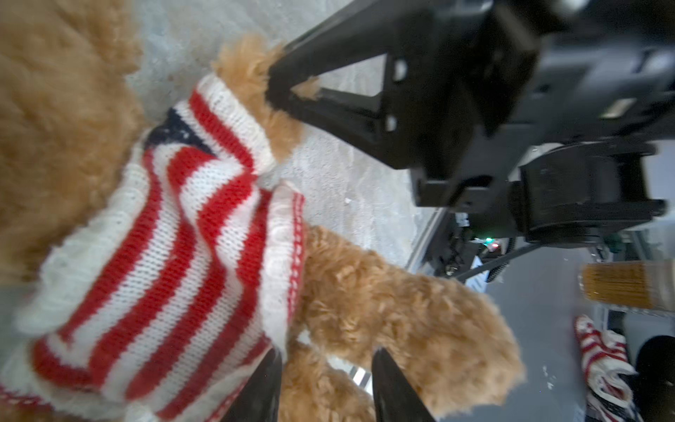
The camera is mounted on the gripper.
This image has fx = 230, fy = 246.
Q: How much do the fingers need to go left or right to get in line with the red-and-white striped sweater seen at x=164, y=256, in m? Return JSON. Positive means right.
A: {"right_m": -0.06}
